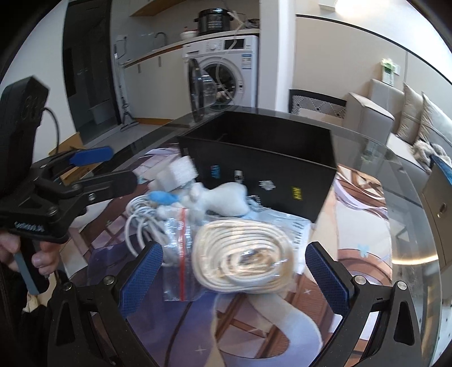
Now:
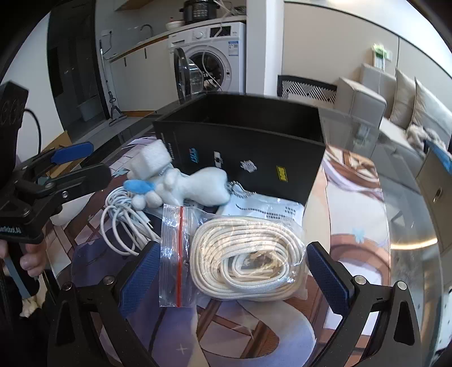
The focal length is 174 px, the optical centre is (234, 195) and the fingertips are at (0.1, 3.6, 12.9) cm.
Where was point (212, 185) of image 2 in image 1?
[232, 199]
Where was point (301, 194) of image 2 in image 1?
[311, 211]
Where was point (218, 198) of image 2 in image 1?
[239, 210]
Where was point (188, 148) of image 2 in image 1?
[210, 165]
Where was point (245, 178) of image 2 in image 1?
[261, 194]
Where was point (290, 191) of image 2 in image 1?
[300, 208]
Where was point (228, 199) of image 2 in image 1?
[247, 211]
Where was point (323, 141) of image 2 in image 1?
[334, 164]
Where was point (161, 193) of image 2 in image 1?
[186, 204]
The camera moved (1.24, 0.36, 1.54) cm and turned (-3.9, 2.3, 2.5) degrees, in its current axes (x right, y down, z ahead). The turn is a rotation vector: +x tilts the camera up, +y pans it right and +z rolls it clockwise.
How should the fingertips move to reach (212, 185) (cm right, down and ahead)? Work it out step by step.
In image 1: (232, 199)
Lens distortion: too large to triangulate
Depth by eye ≈ 15.1 cm
Right of the camera = (x − centre x) × depth / focal length = (212 − 234) × 15.1 / 174 = -1.9 cm
Down from the camera = (y − centre y) × depth / focal length = (185 − 195) × 15.1 / 174 = -0.9 cm
Offset = (right, down, depth) − fingertips = (-1.9, -0.9, 15.1) − (0.1, 3.6, 12.9) = (-2.0, -4.5, 2.2) cm
Would the fingertips close on that exact spot? no
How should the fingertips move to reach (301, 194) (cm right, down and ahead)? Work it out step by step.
In image 1: (311, 211)
Lens distortion: small
Without the rotation = (311, 211) rotated by (3.9, -2.3, -2.5) degrees = (303, 196)
Shift in x = 303 − 301 = 2 px, too small to triangulate
Depth by eye ≈ 16.2 cm
Right of the camera ≈ 6.6 cm
Down from the camera ≈ -0.1 cm
Offset = (right, down, depth) − fingertips = (6.6, -0.1, 16.2) − (0.1, 3.6, 12.9) = (6.5, -3.7, 3.3) cm
Would the fingertips close on that exact spot? no
